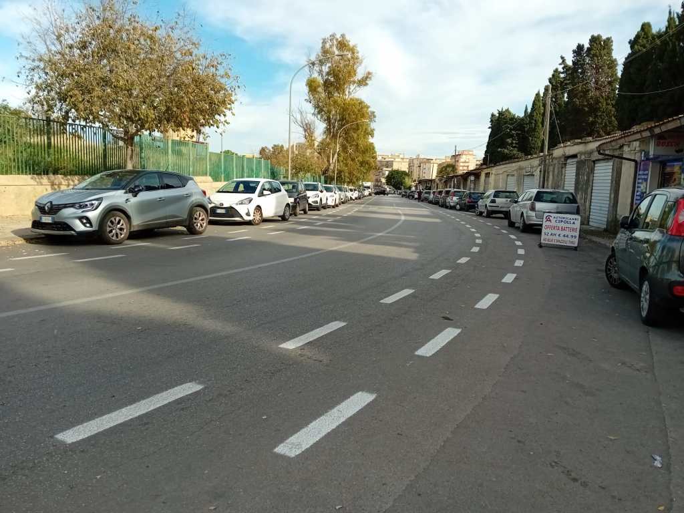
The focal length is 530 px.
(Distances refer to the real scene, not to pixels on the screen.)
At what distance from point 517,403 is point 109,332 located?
3917 mm

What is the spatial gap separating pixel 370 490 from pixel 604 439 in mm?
1713

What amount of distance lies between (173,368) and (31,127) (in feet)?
51.8

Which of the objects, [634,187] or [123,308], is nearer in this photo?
[123,308]

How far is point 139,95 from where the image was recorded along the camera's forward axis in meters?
16.5

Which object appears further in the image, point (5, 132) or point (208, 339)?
point (5, 132)

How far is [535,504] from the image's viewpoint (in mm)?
2746

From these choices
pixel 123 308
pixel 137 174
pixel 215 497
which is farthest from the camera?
pixel 137 174

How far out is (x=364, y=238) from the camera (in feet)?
49.7

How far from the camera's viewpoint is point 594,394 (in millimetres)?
4234

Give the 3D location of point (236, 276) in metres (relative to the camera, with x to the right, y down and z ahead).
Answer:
(-1.73, 0.32, 8.68)

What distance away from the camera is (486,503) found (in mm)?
2742

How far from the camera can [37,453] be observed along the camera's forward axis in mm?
3021

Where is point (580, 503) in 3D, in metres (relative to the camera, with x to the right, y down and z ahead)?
(1.25, 1.30, 2.78)

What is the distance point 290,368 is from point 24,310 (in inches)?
141

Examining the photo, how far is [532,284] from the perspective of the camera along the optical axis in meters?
9.01

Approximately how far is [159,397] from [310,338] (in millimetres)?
1843

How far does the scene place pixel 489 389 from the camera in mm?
4234

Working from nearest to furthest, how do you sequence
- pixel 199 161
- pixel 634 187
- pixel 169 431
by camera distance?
pixel 169 431 → pixel 634 187 → pixel 199 161

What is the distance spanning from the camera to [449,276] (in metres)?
9.38

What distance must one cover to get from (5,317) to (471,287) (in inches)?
248

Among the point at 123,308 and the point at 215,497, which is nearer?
the point at 215,497

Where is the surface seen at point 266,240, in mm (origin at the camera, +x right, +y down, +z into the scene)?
(-1985, -415, 13977)
